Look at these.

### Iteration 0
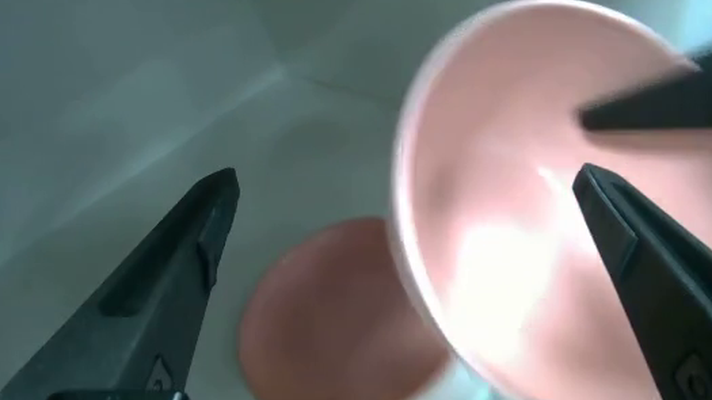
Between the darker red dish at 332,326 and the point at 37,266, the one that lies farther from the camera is the point at 37,266.
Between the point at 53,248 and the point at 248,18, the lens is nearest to the point at 53,248.
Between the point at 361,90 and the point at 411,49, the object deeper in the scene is the point at 361,90.

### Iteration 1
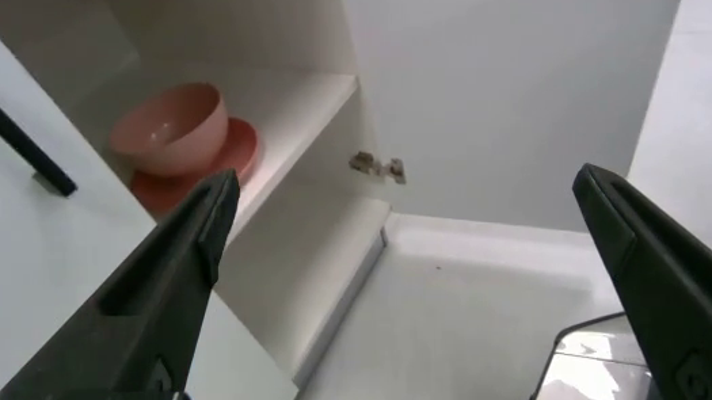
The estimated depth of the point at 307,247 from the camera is 82.9 cm.
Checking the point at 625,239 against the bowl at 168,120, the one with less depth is the point at 625,239.
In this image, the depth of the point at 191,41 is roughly 79.7 cm.
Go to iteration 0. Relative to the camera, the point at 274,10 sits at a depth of 58.0 cm.

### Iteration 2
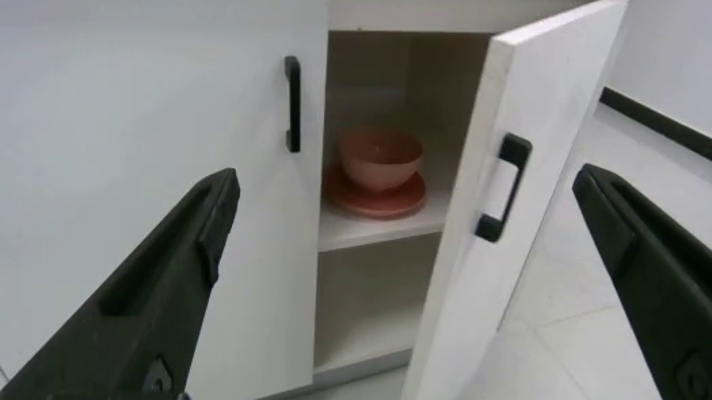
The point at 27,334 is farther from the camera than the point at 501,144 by 19.3 cm.
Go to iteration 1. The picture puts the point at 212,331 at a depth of 47.6 cm.

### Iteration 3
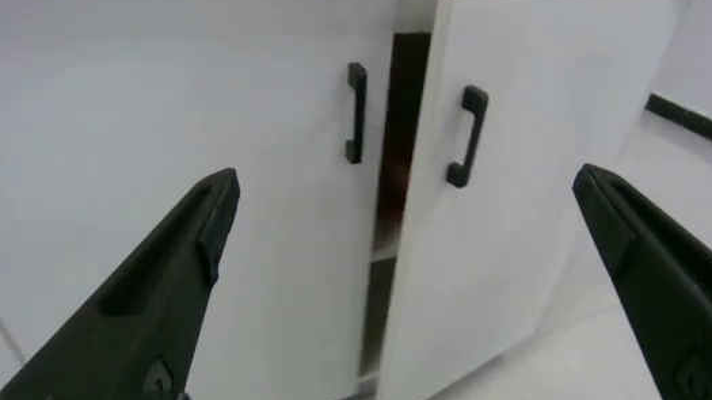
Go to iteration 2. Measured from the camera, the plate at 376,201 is 70.8 cm away.

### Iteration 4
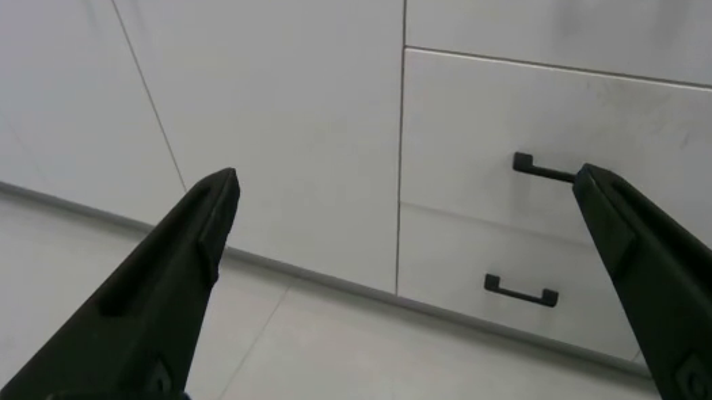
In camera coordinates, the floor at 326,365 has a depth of 77.0 cm.
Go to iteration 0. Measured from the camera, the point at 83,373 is 6.8 cm away.
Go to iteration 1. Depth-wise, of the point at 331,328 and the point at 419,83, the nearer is the point at 419,83.
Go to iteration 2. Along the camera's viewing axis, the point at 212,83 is 44.2 cm out.
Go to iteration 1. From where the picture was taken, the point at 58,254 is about 33.0 cm away.
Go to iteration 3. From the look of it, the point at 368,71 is 42.7 cm from the camera.
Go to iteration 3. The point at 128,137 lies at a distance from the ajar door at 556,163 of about 49.9 cm.
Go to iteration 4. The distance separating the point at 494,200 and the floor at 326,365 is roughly 42.8 cm.
